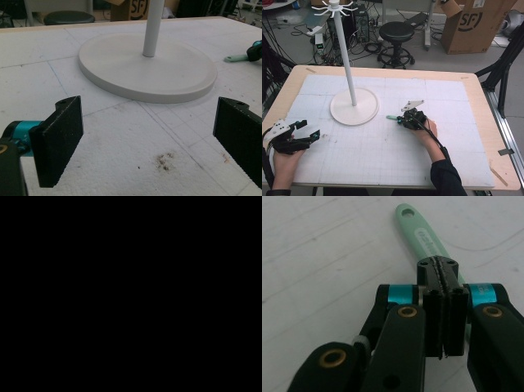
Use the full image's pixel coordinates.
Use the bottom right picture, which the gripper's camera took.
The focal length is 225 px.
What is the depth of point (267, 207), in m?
0.130
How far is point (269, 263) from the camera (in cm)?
11.3
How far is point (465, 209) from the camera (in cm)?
13.5
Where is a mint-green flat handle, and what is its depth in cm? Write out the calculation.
Position in the image: (420, 235)
Endpoints: (407, 243), (430, 227)
Apparent size = √((430 − 407)² + (243 − 227)²) = 28 px
True size ≈ 1.6 cm
Distance = focal length × true size ÷ apparent size = 225 × 1.6 ÷ 28 = 12.9 cm
